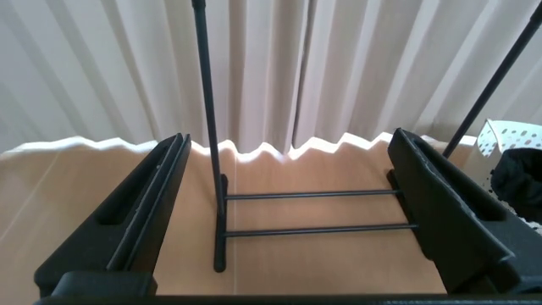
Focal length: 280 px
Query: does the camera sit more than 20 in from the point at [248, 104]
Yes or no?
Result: yes
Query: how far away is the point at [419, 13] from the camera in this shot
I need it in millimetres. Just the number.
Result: 939
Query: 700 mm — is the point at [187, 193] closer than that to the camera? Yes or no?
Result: no
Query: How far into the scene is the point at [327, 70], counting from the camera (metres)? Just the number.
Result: 1.107
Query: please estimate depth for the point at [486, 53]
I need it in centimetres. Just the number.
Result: 108.5
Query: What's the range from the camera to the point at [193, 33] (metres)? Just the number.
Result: 0.920
